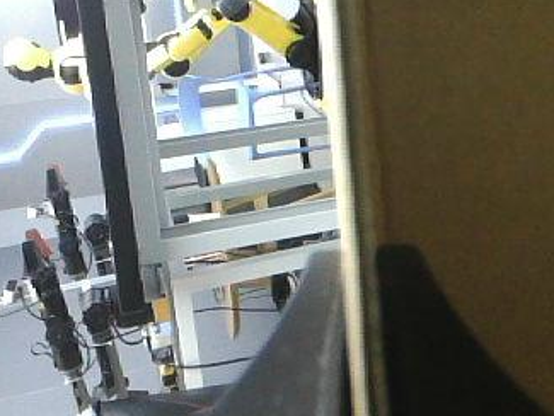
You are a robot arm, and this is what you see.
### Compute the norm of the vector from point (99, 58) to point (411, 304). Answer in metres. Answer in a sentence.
That's roughly 1.72 metres.

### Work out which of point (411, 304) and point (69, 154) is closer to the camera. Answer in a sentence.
It looks like point (411, 304) is nearer.

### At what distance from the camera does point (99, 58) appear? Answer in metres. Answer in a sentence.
It's about 1.75 metres away.

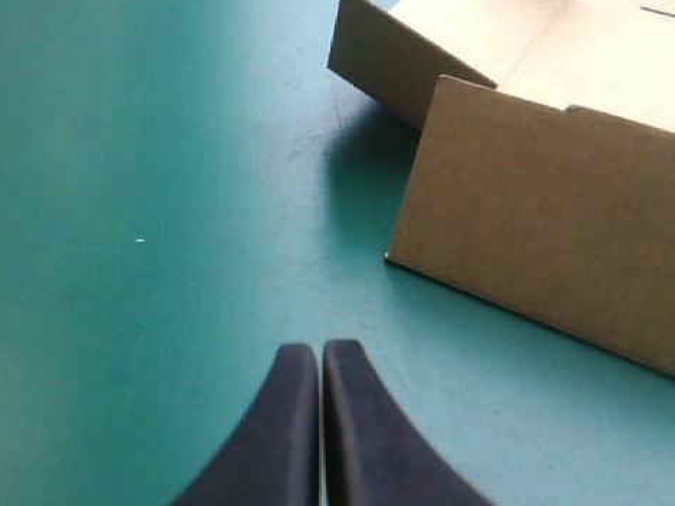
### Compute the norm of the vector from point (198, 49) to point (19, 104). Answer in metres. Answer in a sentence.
That's roughly 0.14 metres.

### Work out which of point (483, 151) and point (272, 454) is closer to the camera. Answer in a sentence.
It looks like point (272, 454) is nearer.

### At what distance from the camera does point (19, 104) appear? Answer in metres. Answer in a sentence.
It's about 0.46 metres away.

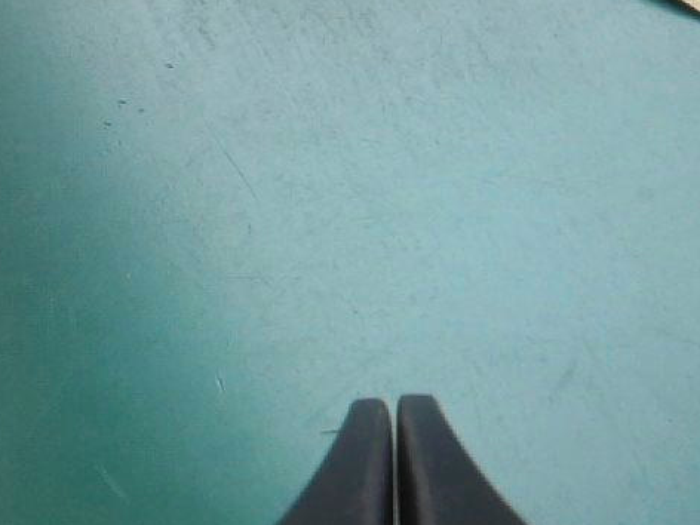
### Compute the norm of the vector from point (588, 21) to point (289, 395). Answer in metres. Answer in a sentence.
That's roughly 0.25 metres.

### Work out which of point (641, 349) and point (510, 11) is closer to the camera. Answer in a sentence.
It looks like point (641, 349) is nearer.

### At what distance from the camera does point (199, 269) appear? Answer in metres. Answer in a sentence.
It's about 0.33 metres away.

